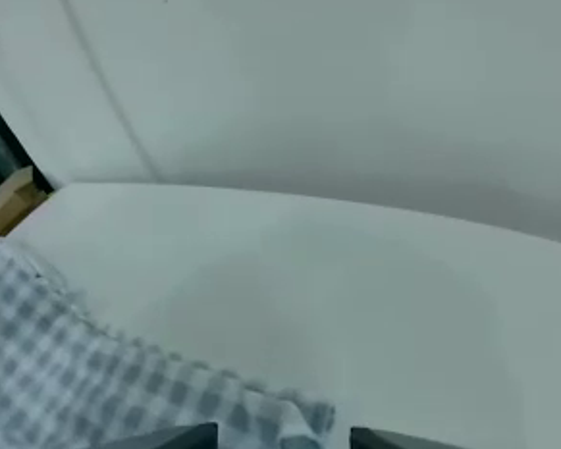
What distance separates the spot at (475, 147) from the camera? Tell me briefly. Seen from the camera, the spot at (475, 147) lies at a depth of 26.2 centimeters.
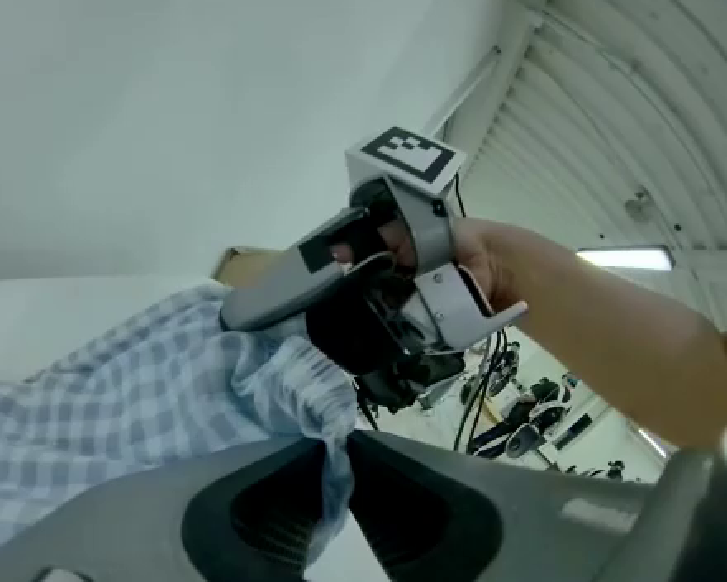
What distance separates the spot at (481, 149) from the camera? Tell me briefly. Seen from the camera, the spot at (481, 149) lies at a depth of 270.5 centimeters.
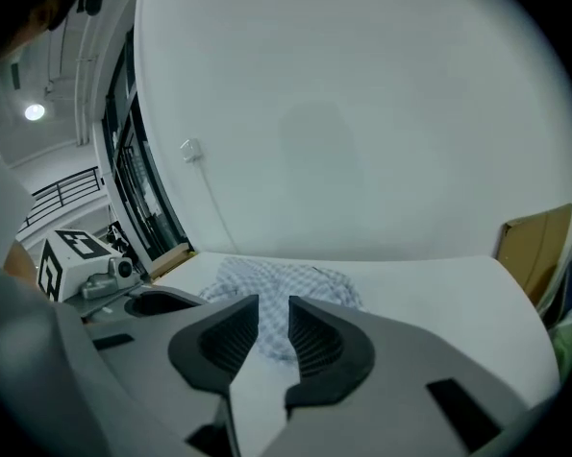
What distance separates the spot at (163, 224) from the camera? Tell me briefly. Seen from the camera, the spot at (163, 224) lies at a depth of 163.4 centimeters.
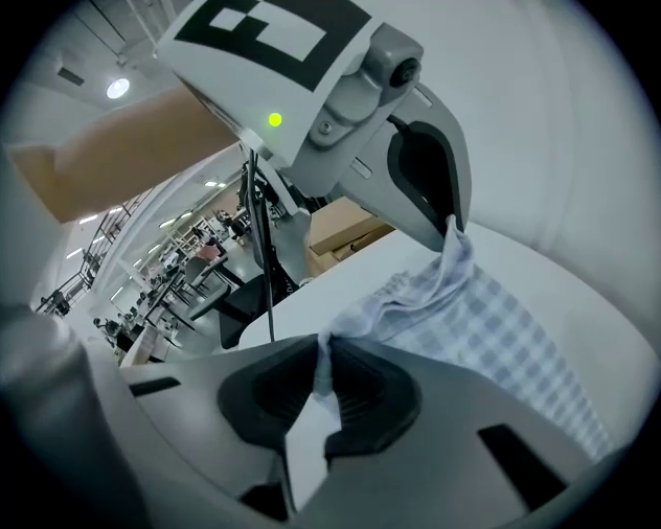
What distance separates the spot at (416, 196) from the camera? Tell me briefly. Seen from the camera, the spot at (416, 196) lies at a depth of 10.3 centimeters.
